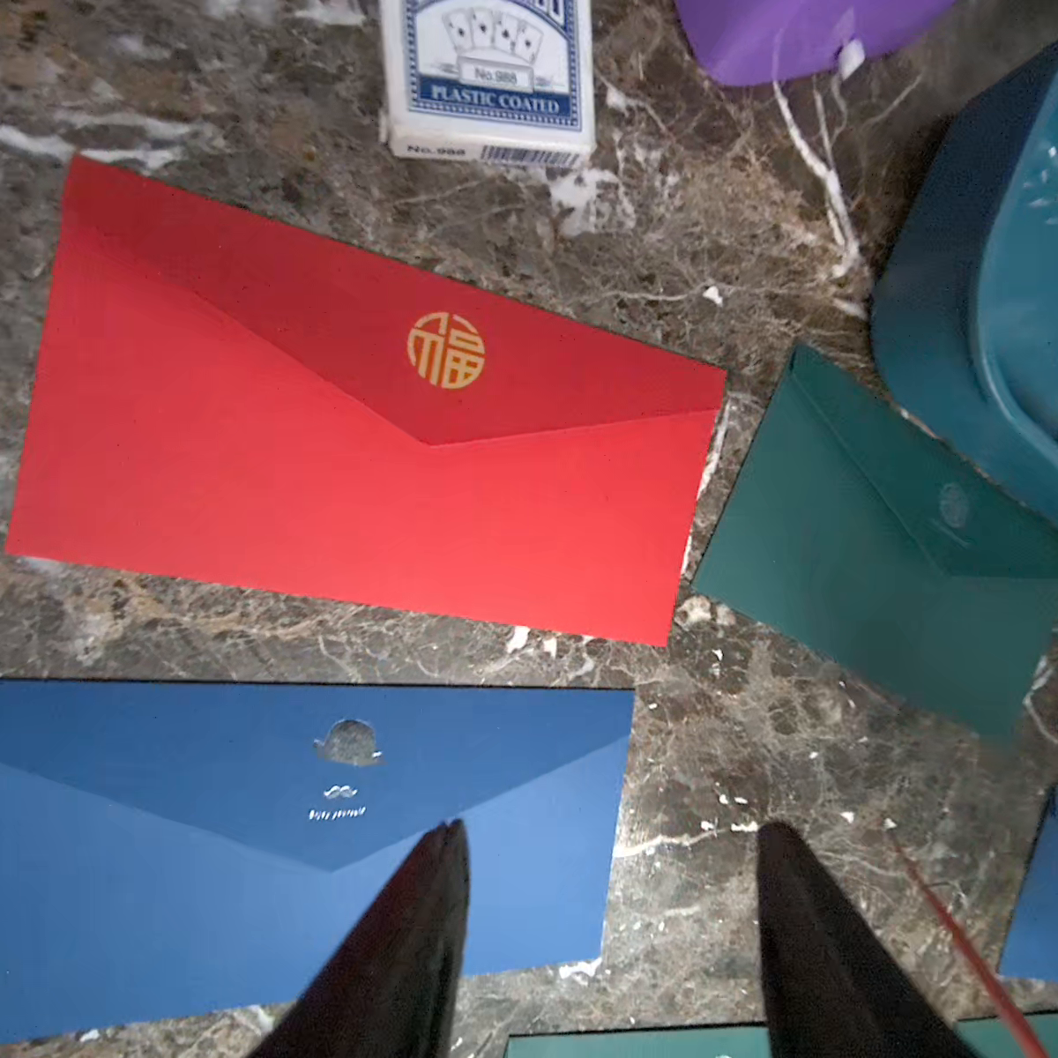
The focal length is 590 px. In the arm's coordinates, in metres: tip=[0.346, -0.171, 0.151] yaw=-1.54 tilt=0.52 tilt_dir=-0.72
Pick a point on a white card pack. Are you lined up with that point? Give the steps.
White card pack: pixel (487, 84)
Going straight down, the gripper lands at: (466, 623)
Gap right in the picture ≈ 0.008 m
Gap up in the picture ≈ 0.168 m
Picture right, in the arm's axes = (cos(yaw), sin(yaw)) = (cos(-1.54), sin(-1.54)) = (0.031, -1.000)
Picture up, in the arm's axes = (-sin(yaw), cos(yaw)) = (1.000, 0.031)
Move = gap right * picture right + gap up * picture up = 0.008 * (0.031, -1.000) + 0.168 * (1.000, 0.031) = (0.168, -0.003) m
Target = tip + move = (0.346, -0.171) + (0.168, -0.003) = (0.514, -0.174) m
Length of the move = sqrt(0.168^2 + (-0.003)^2) = 0.168 m
Lined up (within 0.02 m)? 0.168 >= 0.02, so no
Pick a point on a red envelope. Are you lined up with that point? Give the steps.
Red envelope: pixel (280, 475)
Going straight down, the gripper lands at: (466, 623)
Gap right in the picture ≈ -0.058 m
Gap up in the picture ≈ 0.053 m
Picture right, in the arm's axes = (cos(yaw), sin(yaw)) = (cos(-1.54), sin(-1.54)) = (0.031, -1.000)
Picture up, in the arm's axes = (-sin(yaw), cos(yaw)) = (1.000, 0.031)
Move = gap right * picture right + gap up * picture up = -0.058 * (0.031, -1.000) + 0.053 * (1.000, 0.031) = (0.051, 0.060) m
Target = tip + move = (0.346, -0.171) + (0.051, 0.060) = (0.397, -0.111) m
Length of the move = sqrt(0.051^2 + 0.060^2) = 0.079 m
Lined up (within 0.02 m)? 0.079 >= 0.02, so no
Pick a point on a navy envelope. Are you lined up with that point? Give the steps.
Navy envelope: pixel (134, 870)
Going straight down, the gripper lands at: (466, 623)
Gap right in the picture ≈ -0.108 m
Gap up in the picture ≈ -0.067 m
Picture right, in the arm's axes = (cos(yaw), sin(yaw)) = (cos(-1.54), sin(-1.54)) = (0.031, -1.000)
Picture up, in the arm's axes = (-sin(yaw), cos(yaw)) = (1.000, 0.031)
Move = gap right * picture right + gap up * picture up = -0.108 * (0.031, -1.000) + (-0.067) * (1.000, 0.031) = (-0.070, 0.106) m
Target = tip + move = (0.346, -0.171) + (-0.070, 0.106) = (0.276, -0.065) m
Length of the move = sqrt((-0.070)^2 + 0.106^2) = 0.127 m
Lined up (within 0.02 m)? 0.127 >= 0.02, so no
